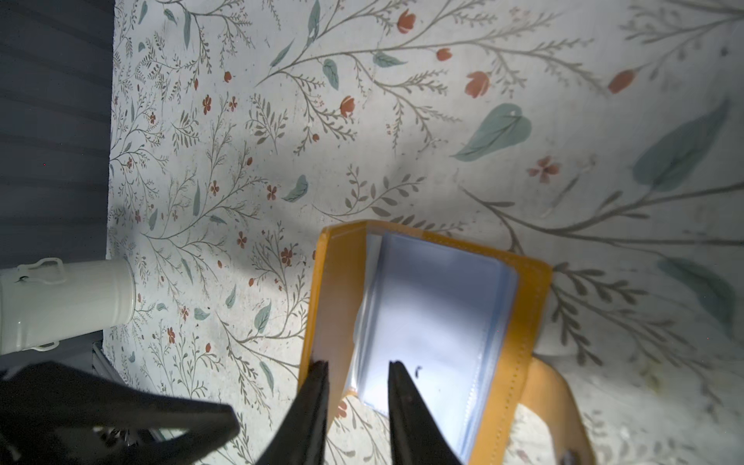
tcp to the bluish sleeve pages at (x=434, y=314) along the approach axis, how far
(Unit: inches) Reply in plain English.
1.3 in forward.
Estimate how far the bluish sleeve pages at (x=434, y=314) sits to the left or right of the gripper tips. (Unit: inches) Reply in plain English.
For the bluish sleeve pages at (x=434, y=314): 1.5 in to the right.
